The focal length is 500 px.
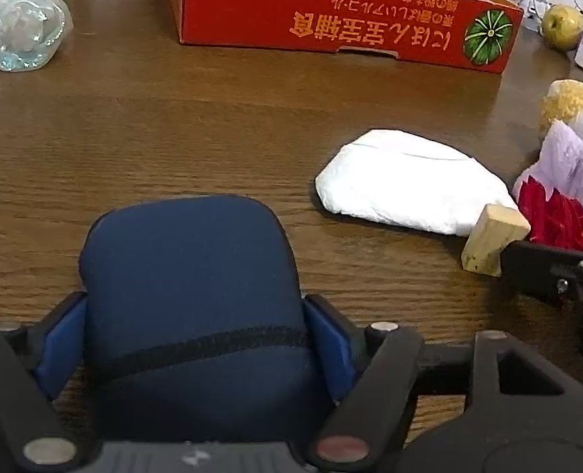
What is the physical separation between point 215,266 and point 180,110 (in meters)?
0.171

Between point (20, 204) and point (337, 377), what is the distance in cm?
16.0

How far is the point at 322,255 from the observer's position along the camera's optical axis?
212 millimetres

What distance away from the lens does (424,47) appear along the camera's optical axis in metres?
0.416

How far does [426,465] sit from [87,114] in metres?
0.262

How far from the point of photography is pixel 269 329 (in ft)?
0.424

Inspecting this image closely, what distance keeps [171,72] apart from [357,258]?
7.65 inches

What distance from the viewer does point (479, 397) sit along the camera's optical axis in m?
0.078

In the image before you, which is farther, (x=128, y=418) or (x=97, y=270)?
(x=97, y=270)

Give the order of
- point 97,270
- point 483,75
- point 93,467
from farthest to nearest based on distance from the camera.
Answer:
point 483,75 → point 97,270 → point 93,467

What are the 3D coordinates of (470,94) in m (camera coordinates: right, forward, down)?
(0.156, 0.393, -0.114)

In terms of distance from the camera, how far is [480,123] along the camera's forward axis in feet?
1.154

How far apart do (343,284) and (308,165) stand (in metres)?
0.085

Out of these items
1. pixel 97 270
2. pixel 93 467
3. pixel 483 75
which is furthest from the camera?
pixel 483 75

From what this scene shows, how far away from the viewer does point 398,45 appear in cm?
40.9

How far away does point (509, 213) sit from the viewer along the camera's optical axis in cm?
20.4

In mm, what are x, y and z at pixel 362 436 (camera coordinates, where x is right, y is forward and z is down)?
(11, 69, 29)

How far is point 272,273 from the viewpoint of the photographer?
14.5 centimetres

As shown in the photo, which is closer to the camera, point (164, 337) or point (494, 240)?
point (164, 337)

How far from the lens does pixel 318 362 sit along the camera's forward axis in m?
0.131

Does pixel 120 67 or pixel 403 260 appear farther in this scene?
pixel 120 67

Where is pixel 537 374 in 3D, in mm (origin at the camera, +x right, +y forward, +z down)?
(49, 87, 27)

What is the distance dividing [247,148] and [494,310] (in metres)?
0.150
